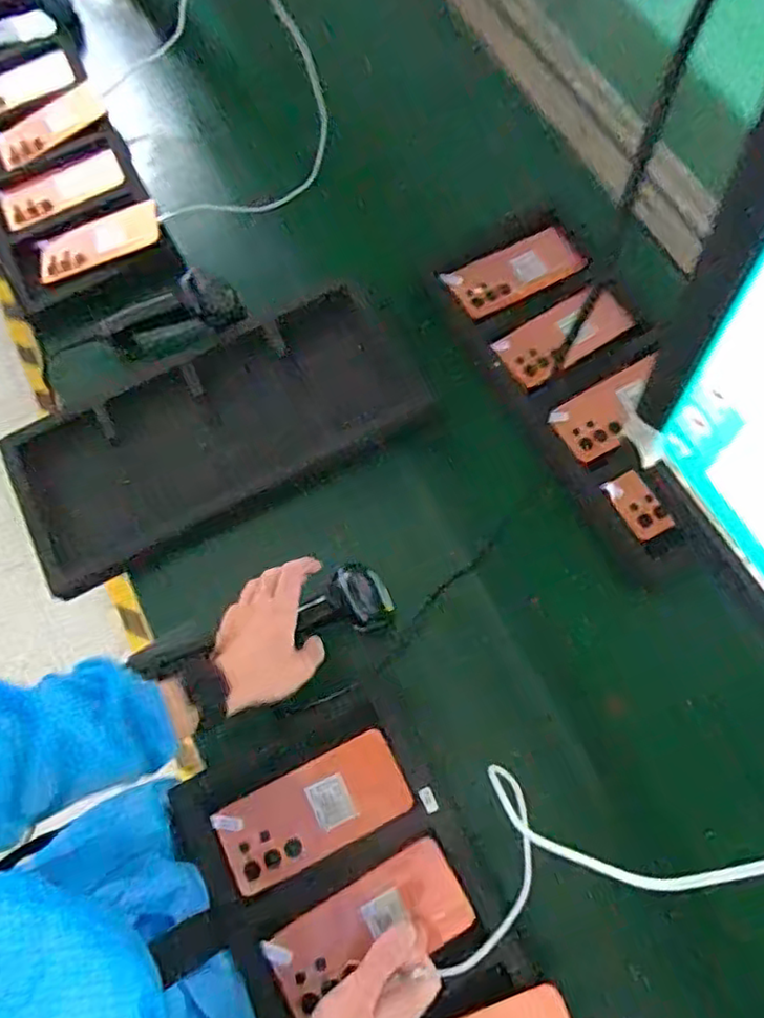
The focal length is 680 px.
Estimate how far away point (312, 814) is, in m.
0.614
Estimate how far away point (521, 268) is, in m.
0.881
